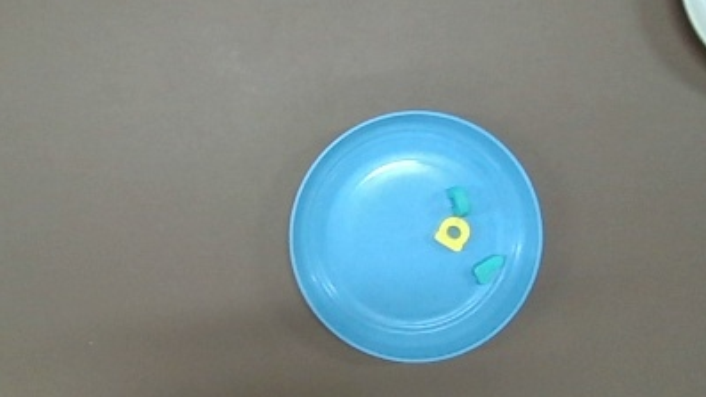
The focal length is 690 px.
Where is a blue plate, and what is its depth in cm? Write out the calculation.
Location: (402, 298)
Opposite edges: (290, 235), (541, 235)
Apparent size = 541 - 290 = 251 px
Physical size ≈ 19.6 cm
Distance from the camera = focal length * physical size / apparent size = 690 * 19.6 / 251 = 53.9 cm
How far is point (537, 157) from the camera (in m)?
0.56
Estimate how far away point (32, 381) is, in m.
0.57
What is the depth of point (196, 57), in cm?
56.2
